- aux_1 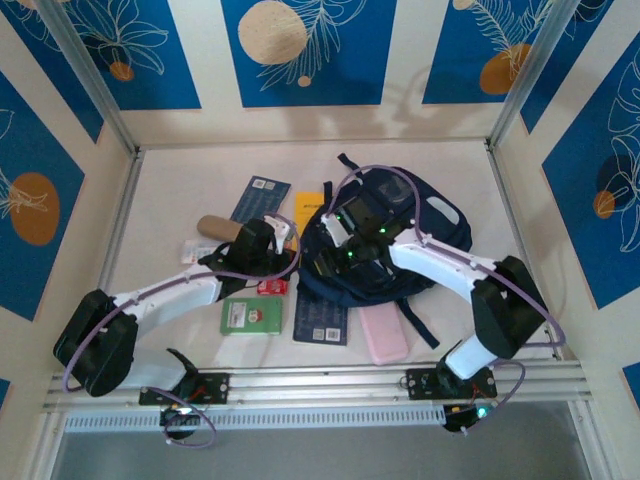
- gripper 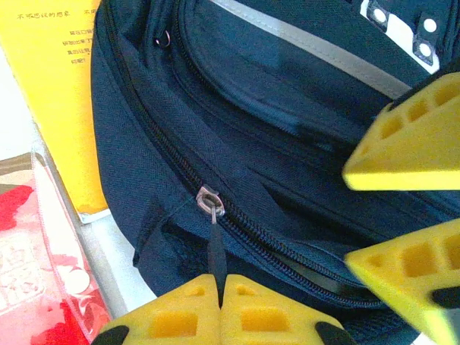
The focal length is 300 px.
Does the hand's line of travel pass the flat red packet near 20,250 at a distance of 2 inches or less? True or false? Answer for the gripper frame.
false

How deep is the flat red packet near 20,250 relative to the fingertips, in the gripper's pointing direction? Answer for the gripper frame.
2.2 inches

